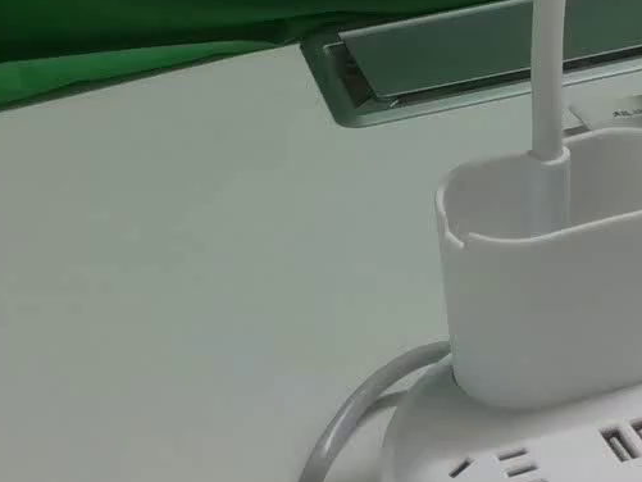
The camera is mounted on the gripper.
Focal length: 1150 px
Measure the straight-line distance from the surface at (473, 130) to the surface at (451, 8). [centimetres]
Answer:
They're about 14.5 centimeters apart.
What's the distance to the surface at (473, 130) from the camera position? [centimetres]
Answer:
Somewhere near 51.9 centimeters.
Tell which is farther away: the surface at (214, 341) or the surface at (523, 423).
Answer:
The surface at (214, 341), it's more distant.
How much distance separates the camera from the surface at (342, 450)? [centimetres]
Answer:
I'd say 35.8 centimeters.
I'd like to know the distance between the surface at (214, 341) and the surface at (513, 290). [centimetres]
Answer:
Around 15.2 centimeters.
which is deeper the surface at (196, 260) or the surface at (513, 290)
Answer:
The surface at (196, 260) is the more distant one.
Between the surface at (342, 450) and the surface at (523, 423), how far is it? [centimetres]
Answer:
approx 6.8 centimeters
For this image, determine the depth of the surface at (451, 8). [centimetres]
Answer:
About 64.1 centimeters from the camera.
